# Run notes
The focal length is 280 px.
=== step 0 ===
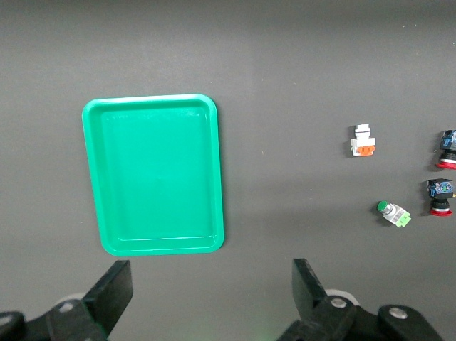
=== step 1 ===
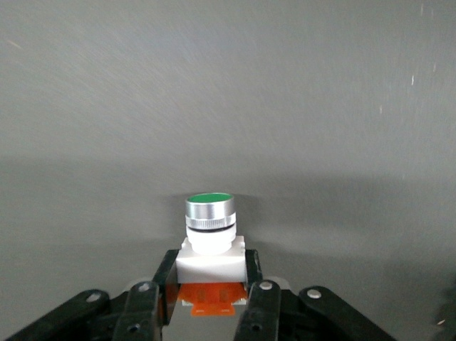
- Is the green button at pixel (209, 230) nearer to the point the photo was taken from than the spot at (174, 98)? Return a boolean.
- true
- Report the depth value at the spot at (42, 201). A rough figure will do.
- 184mm, roughly.
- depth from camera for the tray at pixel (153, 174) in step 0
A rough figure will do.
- Approximately 585mm.
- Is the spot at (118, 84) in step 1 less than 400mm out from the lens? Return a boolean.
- true
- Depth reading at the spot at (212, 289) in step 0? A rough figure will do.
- Approximately 642mm.
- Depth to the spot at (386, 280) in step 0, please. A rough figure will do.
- The depth is 638mm.
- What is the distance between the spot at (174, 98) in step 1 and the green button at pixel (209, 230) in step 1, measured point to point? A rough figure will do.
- Looks like 85mm.
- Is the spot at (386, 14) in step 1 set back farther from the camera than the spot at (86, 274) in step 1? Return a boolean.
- false
